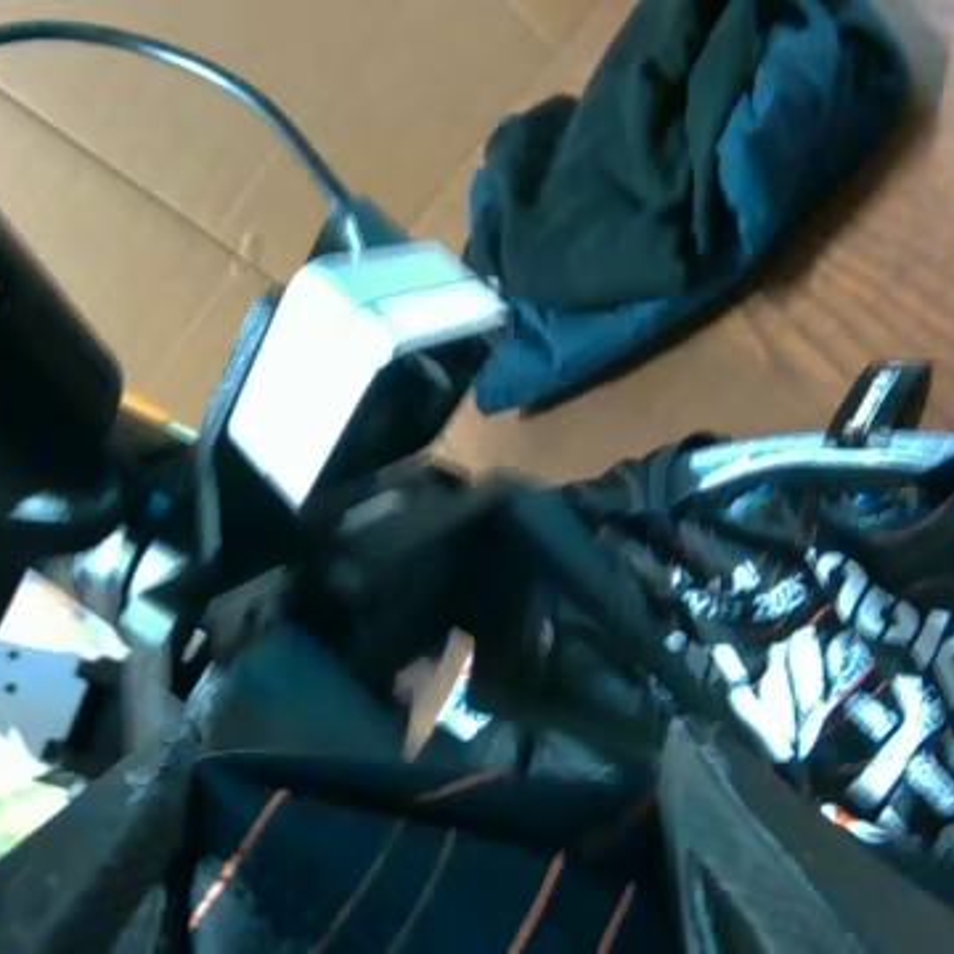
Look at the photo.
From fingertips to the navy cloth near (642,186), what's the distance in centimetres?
44.5
